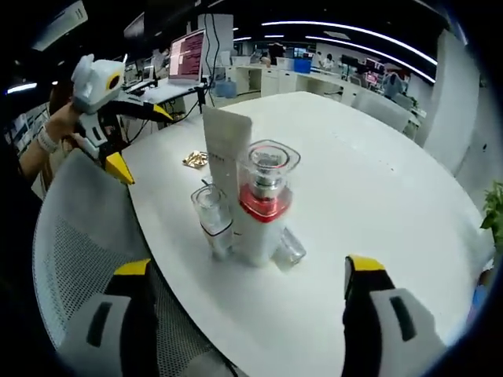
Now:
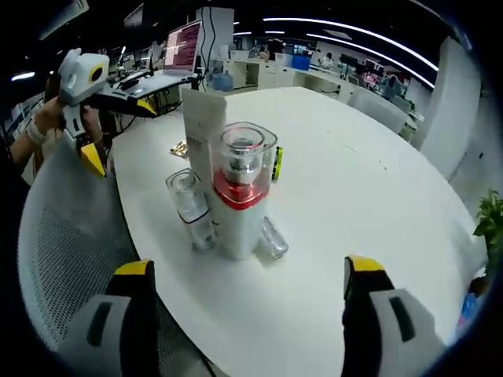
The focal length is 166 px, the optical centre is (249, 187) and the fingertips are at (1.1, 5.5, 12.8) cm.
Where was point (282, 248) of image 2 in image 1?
[300, 254]
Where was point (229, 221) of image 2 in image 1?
[252, 232]
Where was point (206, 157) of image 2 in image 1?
[231, 173]
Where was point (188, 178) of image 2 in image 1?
[213, 194]
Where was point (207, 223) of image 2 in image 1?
[229, 234]
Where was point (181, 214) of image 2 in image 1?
[205, 227]
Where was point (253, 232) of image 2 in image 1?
[273, 240]
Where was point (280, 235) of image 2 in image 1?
[297, 241]
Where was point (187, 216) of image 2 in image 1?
[212, 229]
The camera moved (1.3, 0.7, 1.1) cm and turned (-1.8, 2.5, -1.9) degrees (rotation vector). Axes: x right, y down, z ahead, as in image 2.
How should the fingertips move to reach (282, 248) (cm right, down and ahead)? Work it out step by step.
Same point in image 1: (300, 254)
Lens distortion: small
Corrected for the turn = (300, 254) rotated by (1.8, -2.5, 1.9) degrees = (290, 249)
Disparity in x = 290 - 282 = 8 px, too small to triangulate
Estimated depth ≈ 19.4 cm
Right of the camera ≈ 4.0 cm
Down from the camera ≈ 7.6 cm
Offset = (right, down, depth) - fingertips = (4.0, 7.6, 19.4) - (1.1, 5.5, 12.8) = (2.9, 2.1, 6.6) cm
Between the fingers? no
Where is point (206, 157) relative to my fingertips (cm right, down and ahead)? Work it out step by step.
Same point in image 1: (231, 173)
Lens distortion: too large to triangulate
Estimated depth ≈ 13.4 cm
Right of the camera ≈ -3.6 cm
Down from the camera ≈ -2.6 cm
Offset = (right, down, depth) - fingertips = (-3.6, -2.6, 13.4) - (1.1, 5.5, 12.8) = (-4.7, -8.1, 0.6) cm
Between the fingers? no
